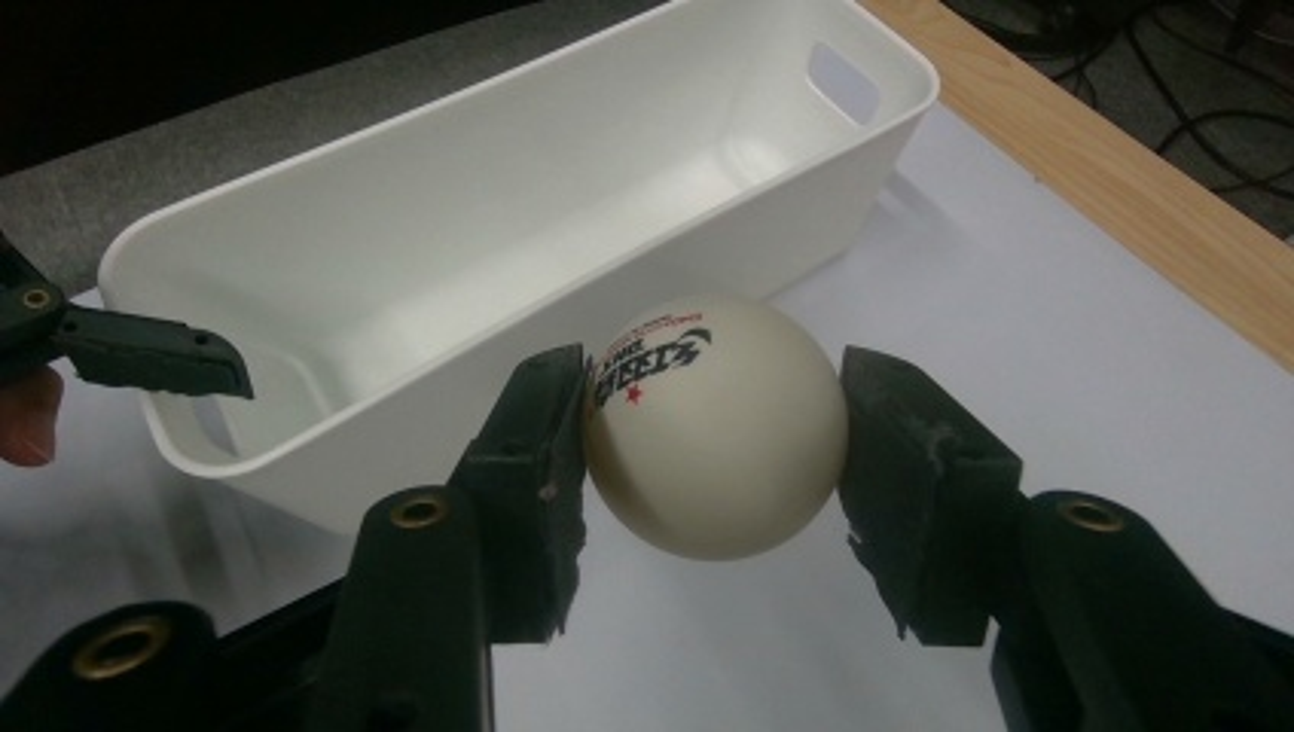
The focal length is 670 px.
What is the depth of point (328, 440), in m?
0.18
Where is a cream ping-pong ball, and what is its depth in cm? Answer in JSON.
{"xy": [712, 422], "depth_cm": 7.6}
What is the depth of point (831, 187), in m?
0.24
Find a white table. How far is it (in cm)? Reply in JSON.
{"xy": [1069, 306], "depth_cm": 31.1}
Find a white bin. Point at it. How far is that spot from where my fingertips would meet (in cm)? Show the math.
Where the fingertips would meet: at (698, 404), depth ~ 11.2 cm
White bin: at (459, 196), depth ~ 26.8 cm
Ahead = object depth - fingertip depth = 26.8 - 11.2 = 15.6 cm
Right of the fingertips ~ -8.4 cm
Down from the fingertips ~ -7.5 cm
Distance = sqrt(ahead**2 + right**2 + down**2) = sqrt(15.6**2 + (-8.4)**2 + (-7.5)**2) = 19.2 cm
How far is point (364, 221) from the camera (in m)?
0.25
